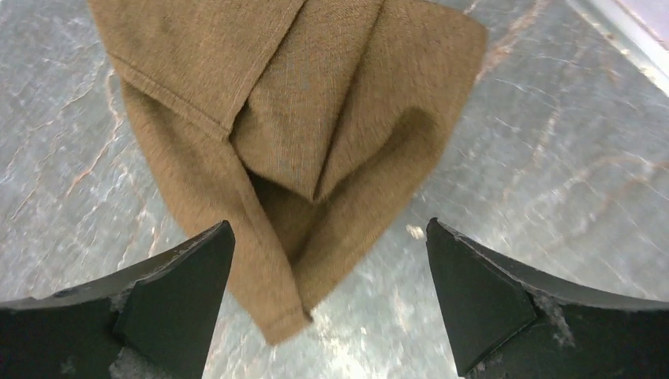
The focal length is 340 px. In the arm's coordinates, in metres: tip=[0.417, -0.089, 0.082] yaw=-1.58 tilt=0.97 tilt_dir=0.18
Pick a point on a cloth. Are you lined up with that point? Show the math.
Cloth: pixel (296, 96)
Going straight down, the gripper lands at: (357, 223)
Gap right in the picture ~ -0.034 m
Gap up in the picture ~ 0.078 m
Picture right, in the arm's axes = (cos(yaw), sin(yaw)) = (cos(-1.58), sin(-1.58)) = (-0.009, -1.000)
Picture up, in the arm's axes = (-sin(yaw), cos(yaw)) = (1.000, -0.009)
Move = gap right * picture right + gap up * picture up = -0.034 * (-0.009, -1.000) + 0.078 * (1.000, -0.009) = (0.078, 0.033) m
Target = tip + move = (0.417, -0.089) + (0.078, 0.033) = (0.495, -0.056) m
Length of the move = sqrt(0.078**2 + 0.033**2) = 0.085 m
Lined up (within 0.02 m)? 0.085 >= 0.02, so no
